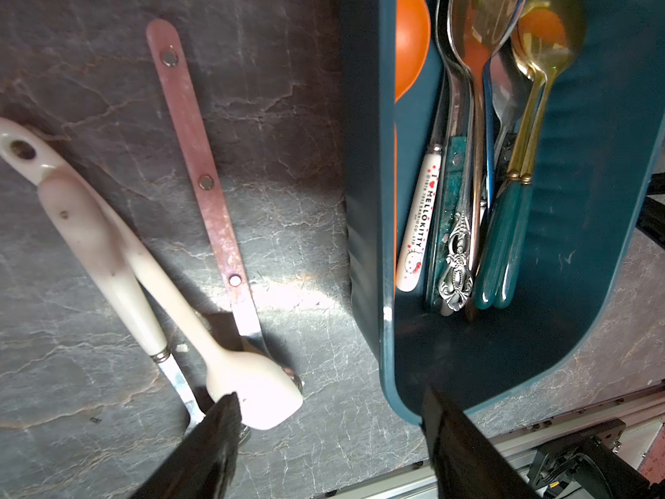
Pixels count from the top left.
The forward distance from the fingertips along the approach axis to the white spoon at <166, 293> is 0.047m.
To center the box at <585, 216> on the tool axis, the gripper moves 0.158m to the right and 0.025m up.
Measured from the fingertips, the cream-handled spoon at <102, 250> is 0.109m away.
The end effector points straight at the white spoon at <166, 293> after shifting 0.079m to the left and 0.010m up.
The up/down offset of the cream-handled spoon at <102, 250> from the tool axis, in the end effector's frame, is 0.035m up.
